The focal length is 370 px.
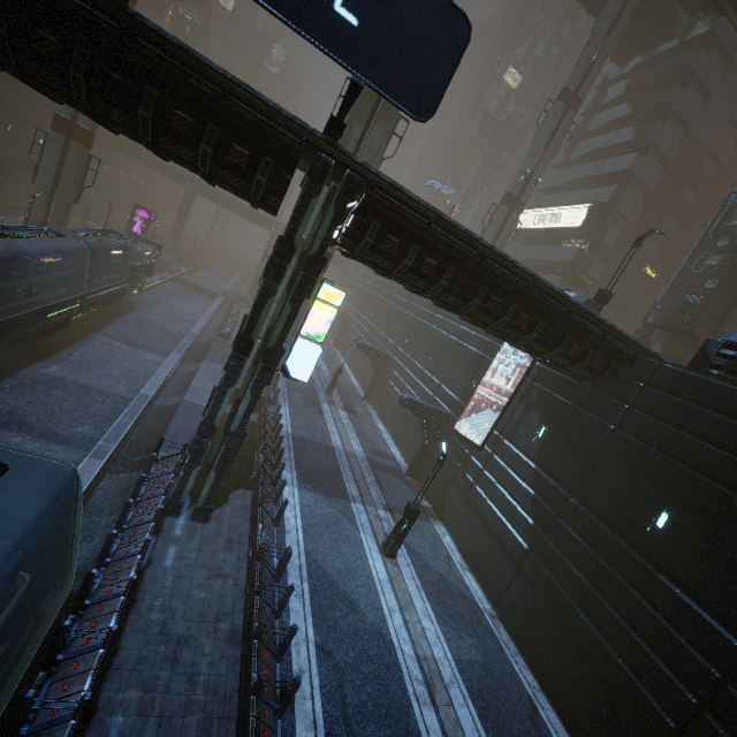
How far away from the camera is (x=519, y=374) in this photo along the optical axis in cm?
1922

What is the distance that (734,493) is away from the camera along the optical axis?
10398 mm

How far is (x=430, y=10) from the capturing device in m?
6.95

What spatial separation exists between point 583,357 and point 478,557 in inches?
412

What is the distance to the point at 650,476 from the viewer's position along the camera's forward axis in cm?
1249

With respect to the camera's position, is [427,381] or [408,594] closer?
[408,594]

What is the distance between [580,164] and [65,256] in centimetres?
4741

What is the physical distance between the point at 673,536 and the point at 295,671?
11.7 meters

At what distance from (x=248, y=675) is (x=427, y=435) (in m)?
16.2

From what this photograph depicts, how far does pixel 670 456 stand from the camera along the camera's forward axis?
40.0 feet

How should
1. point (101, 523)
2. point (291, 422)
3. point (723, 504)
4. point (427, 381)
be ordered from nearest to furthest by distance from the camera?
1. point (723, 504)
2. point (101, 523)
3. point (291, 422)
4. point (427, 381)

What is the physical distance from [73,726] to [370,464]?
1724 centimetres

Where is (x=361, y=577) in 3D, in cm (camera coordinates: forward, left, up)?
(1370, 28, -777)

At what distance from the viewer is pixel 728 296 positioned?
22906 mm

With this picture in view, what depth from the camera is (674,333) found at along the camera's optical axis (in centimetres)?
2528

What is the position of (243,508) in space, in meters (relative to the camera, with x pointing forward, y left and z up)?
(14.09, 4.78, -5.35)

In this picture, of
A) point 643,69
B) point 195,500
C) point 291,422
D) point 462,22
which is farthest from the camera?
point 643,69

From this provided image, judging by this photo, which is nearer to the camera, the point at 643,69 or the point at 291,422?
the point at 291,422

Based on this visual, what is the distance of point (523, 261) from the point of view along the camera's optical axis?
41.7 metres

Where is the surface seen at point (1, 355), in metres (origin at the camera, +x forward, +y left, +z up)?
(15.53, 15.46, 0.56)

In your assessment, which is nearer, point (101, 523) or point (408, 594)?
point (101, 523)

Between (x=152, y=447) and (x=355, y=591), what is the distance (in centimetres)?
1002

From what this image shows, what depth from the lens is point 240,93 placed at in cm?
858
